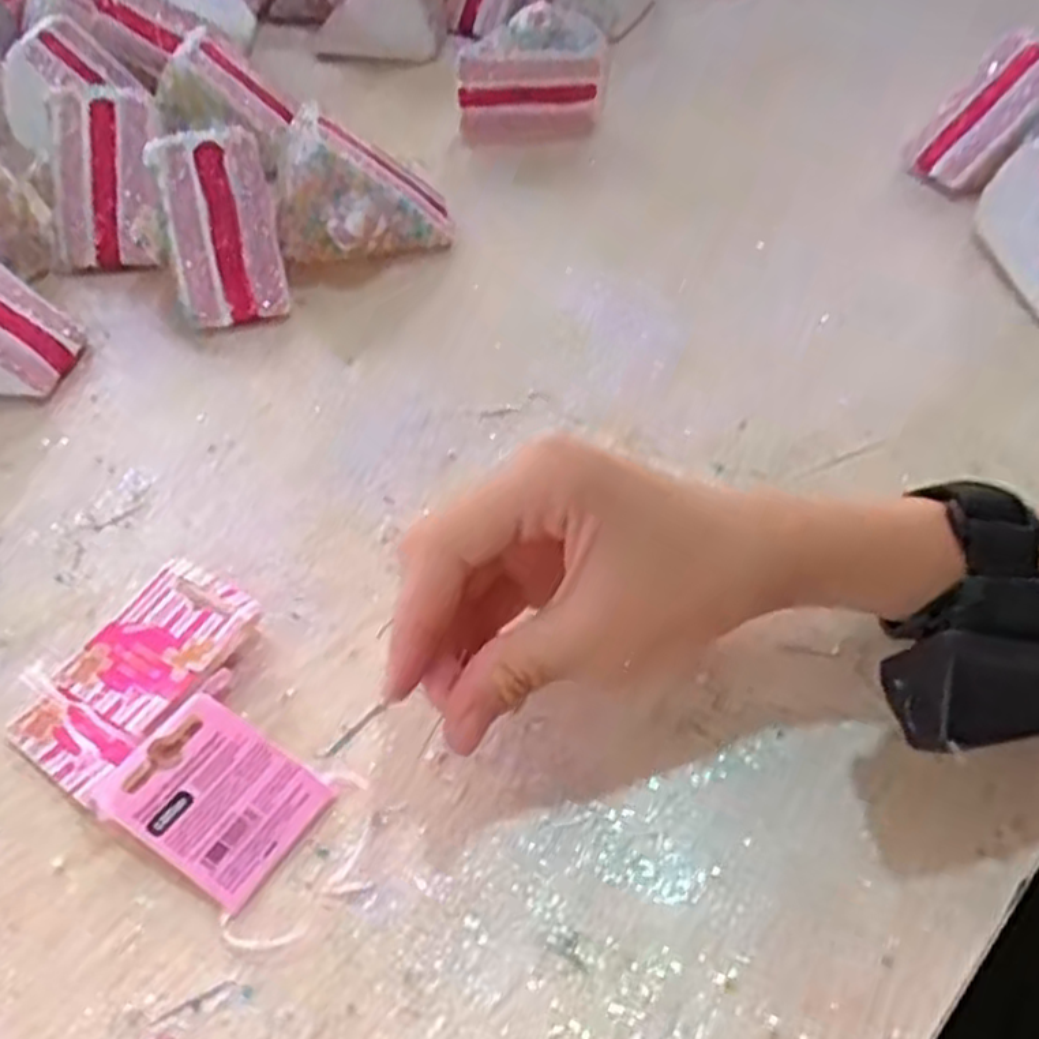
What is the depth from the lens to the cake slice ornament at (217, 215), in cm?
45.0
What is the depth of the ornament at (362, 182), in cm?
47.9
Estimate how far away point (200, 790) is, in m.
0.29
